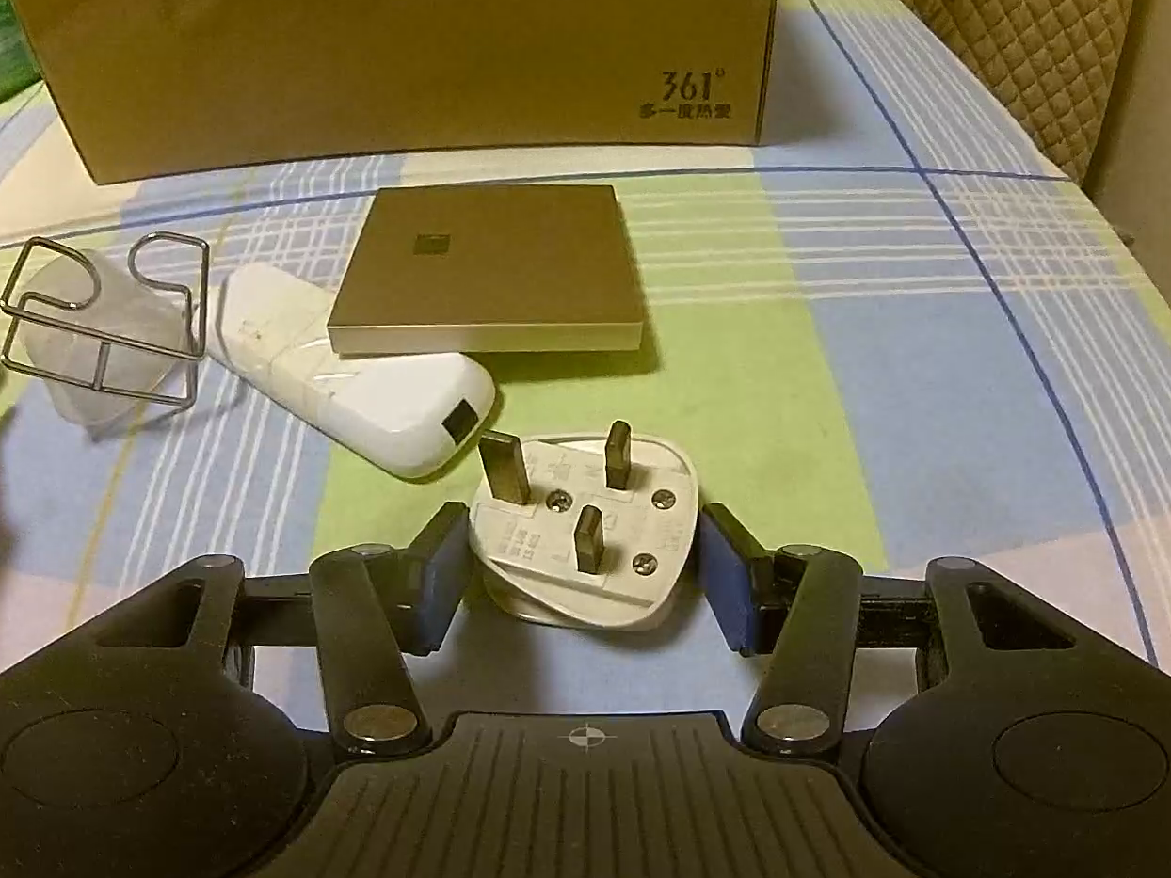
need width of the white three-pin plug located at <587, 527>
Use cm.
roughly 4.2 centimeters
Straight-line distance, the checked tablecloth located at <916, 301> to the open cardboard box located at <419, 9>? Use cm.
roughly 20.6 centimeters
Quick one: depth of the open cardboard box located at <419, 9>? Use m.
roughly 0.236 meters
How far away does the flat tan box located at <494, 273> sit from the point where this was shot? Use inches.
roughly 8.2 inches
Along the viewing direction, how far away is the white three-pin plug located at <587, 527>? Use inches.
roughly 4.6 inches
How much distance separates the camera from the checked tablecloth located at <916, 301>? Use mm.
roughly 219 millimeters
